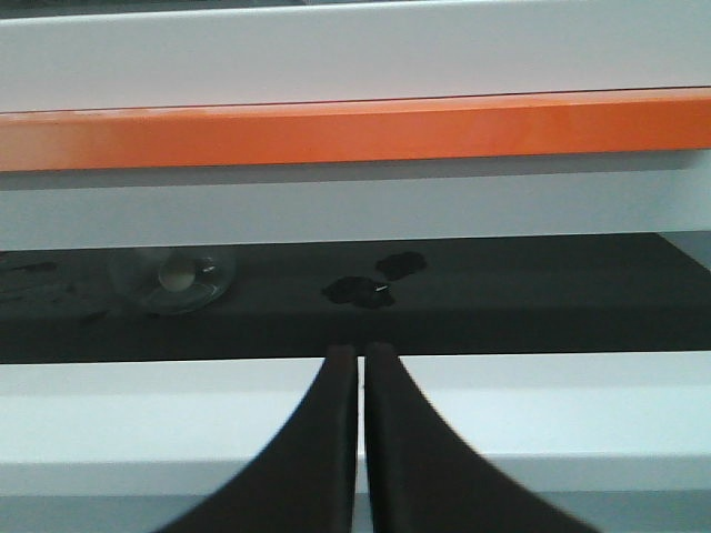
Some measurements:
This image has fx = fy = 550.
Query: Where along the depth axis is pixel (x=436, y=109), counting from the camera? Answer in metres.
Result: 0.211 metres
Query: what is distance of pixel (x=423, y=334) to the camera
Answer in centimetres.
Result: 33.5 centimetres
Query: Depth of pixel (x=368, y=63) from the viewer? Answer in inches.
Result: 8.9 inches
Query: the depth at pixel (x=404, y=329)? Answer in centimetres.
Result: 34.2 centimetres
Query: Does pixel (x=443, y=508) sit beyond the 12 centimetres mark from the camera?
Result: no
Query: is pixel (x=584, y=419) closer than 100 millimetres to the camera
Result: no
